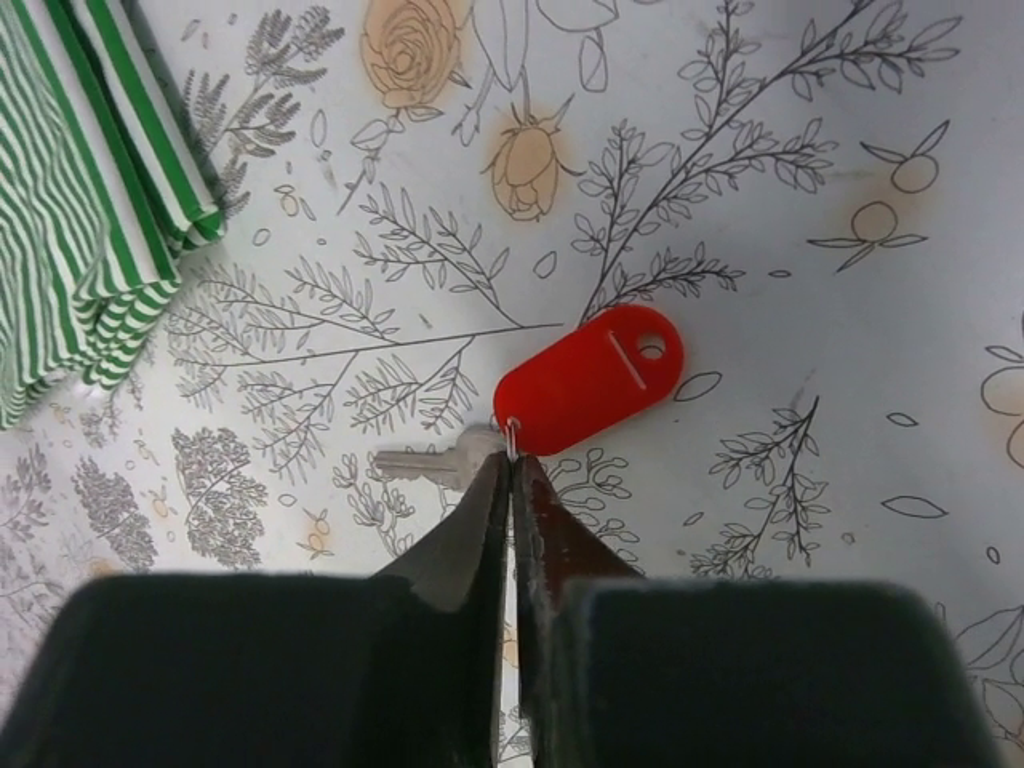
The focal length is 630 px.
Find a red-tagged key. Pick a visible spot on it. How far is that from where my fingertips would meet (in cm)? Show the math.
Where the fingertips would meet: pixel (514, 469), depth ~ 14.9 cm
Red-tagged key: pixel (616, 364), depth ~ 13.3 cm
Ahead = object depth - fingertip depth = 13.3 - 14.9 = -1.6 cm
Right of the fingertips ~ 2.2 cm
Down from the fingertips ~ -2.4 cm
Straight-line distance = sqrt(ahead**2 + right**2 + down**2) = sqrt((-1.6)**2 + 2.2**2 + (-2.4)**2) = 3.6 cm
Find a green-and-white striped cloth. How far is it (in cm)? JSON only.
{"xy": [104, 196], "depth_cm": 16.6}
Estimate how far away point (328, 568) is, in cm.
21.7
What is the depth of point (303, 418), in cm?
19.7
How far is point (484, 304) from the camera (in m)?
0.150
